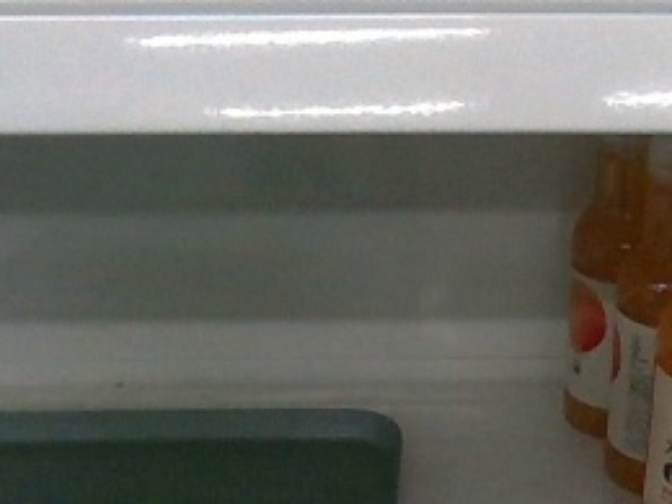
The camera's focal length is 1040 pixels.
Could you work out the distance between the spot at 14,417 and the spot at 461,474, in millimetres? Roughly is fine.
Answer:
276 mm
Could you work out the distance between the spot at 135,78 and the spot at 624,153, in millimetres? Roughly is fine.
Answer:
348 mm
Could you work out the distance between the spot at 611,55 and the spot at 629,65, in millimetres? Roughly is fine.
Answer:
5 mm
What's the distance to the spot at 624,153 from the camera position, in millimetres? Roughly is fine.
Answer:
555 mm
